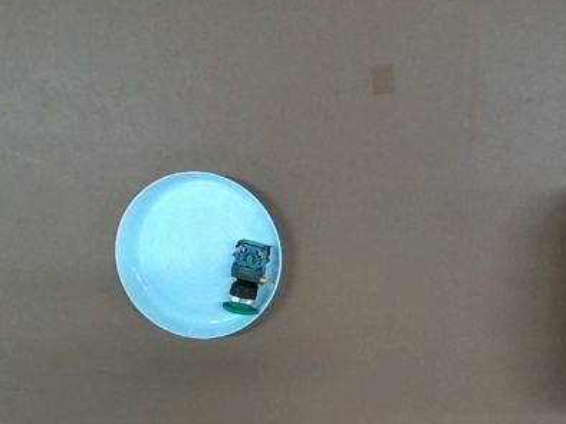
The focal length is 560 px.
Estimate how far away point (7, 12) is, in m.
0.586
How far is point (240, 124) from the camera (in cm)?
59.5
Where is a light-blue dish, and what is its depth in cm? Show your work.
Position in the image: (181, 226)
Edges: (115, 255), (280, 255)
Apparent size = 280 - 115 = 165 px
Physical size ≈ 18.2 cm
Depth = focal length · physical size / apparent size = 560 · 18.2 / 165 = 61.8 cm
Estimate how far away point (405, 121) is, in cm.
58.7
